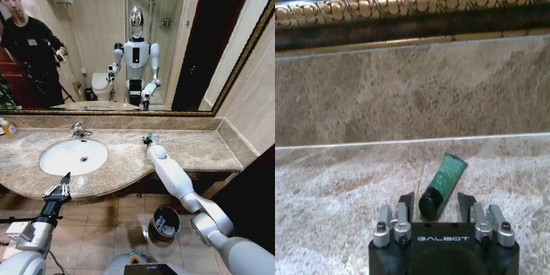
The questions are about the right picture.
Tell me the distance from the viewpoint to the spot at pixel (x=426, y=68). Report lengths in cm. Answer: Estimated at 28.9 cm.
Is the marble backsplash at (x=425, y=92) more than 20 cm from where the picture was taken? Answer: Yes.
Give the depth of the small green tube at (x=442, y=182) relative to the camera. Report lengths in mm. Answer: About 225 mm from the camera.
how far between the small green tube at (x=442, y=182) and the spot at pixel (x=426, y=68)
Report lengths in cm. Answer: About 13.8 cm.
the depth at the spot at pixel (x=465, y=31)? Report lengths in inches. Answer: I'd estimate 10.5 in.
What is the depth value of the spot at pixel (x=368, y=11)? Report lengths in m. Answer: The camera is 0.265 m from the spot at pixel (x=368, y=11).
